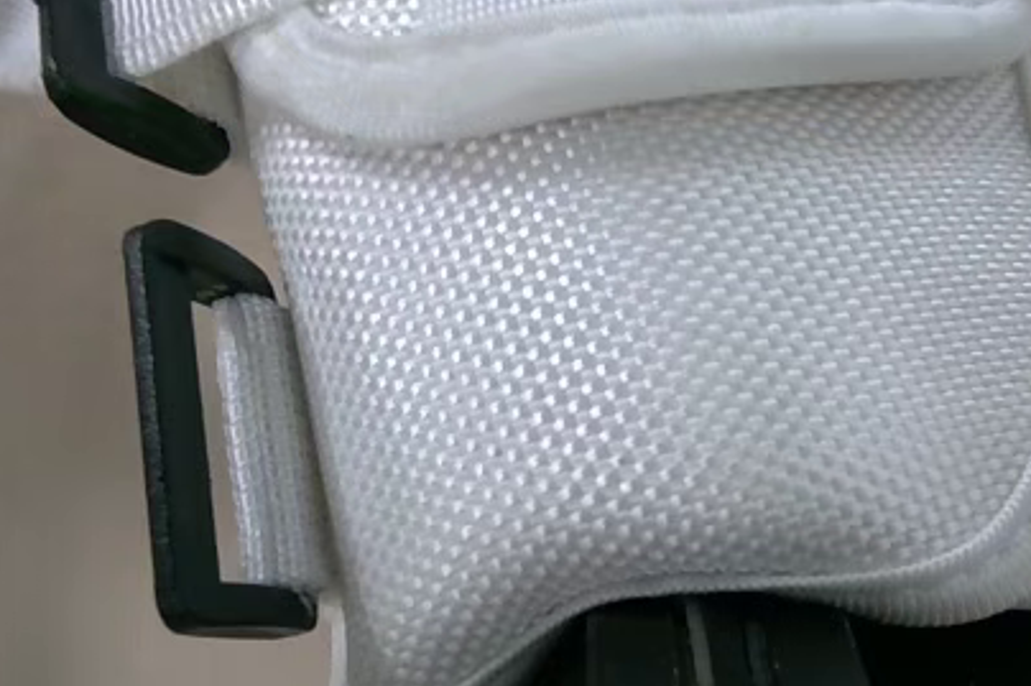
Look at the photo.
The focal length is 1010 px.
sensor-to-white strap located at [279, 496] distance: 0.075 m
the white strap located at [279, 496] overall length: 0.023 m
